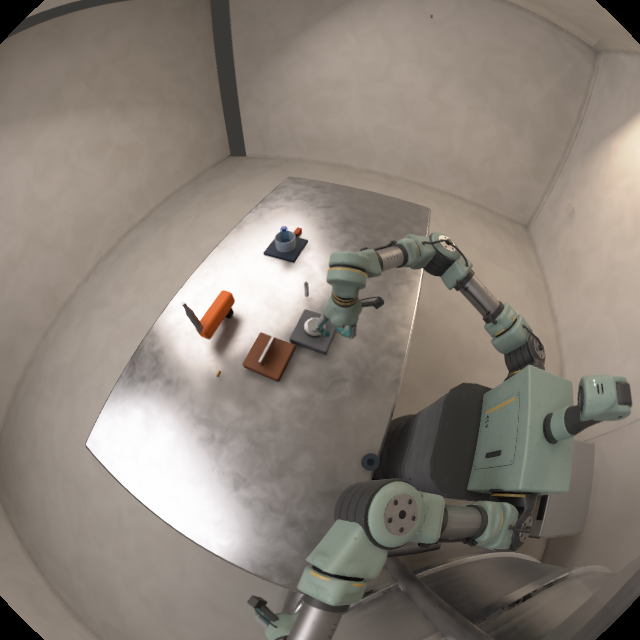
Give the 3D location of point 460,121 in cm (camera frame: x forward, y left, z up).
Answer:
(218.0, -178.2, 251.8)

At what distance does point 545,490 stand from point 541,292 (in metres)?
2.877

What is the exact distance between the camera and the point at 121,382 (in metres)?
0.726

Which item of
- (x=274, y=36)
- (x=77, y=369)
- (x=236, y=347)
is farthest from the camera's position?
(x=274, y=36)

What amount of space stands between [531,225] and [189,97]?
5.469m

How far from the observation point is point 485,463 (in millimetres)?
437

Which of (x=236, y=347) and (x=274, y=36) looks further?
(x=274, y=36)

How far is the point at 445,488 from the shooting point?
0.464 m

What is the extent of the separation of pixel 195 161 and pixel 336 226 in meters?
3.634

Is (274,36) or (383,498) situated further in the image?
(274,36)

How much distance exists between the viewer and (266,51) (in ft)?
6.819

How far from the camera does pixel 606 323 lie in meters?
1.123

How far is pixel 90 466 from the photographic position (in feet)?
3.768

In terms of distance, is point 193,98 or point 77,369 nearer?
point 77,369

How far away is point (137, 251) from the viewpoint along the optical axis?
2.403 meters

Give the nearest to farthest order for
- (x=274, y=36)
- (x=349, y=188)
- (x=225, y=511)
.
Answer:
(x=225, y=511) < (x=349, y=188) < (x=274, y=36)

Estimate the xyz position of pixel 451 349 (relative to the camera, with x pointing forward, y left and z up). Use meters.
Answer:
(1.761, -1.006, -0.226)

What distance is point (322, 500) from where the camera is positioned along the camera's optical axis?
56.8 cm

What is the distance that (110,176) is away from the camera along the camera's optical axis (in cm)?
200.3

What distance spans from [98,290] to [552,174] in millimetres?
5896

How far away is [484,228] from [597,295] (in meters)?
1.749

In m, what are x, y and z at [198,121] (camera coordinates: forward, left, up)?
(2.837, 1.924, 3.143)

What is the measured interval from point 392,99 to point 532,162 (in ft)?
6.724
